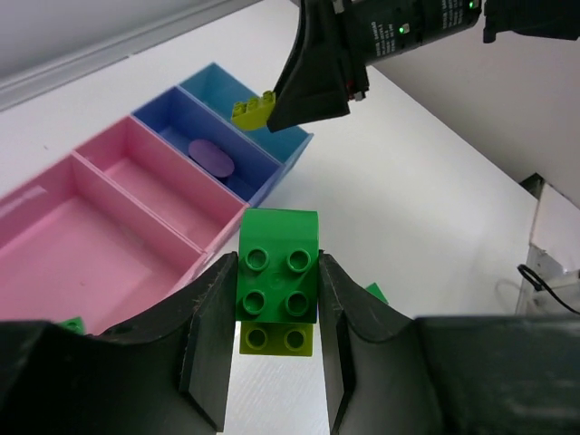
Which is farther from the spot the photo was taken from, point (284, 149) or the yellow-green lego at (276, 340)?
Of point (284, 149) and the yellow-green lego at (276, 340), the one sitting further away is point (284, 149).
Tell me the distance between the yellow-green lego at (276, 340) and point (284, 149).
The segment joining the yellow-green lego at (276, 340) and point (284, 149) has a length of 39.1 cm.
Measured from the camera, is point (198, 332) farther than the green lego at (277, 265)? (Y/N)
N
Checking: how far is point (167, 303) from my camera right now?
Point (167, 303) lies at roughly 9.3 cm from the camera.
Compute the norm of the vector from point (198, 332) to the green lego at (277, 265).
Taking depth into account, point (198, 332) and the green lego at (277, 265) are 5.9 cm apart.
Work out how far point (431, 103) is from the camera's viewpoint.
From the lens, point (431, 103) is about 77.4 cm away.
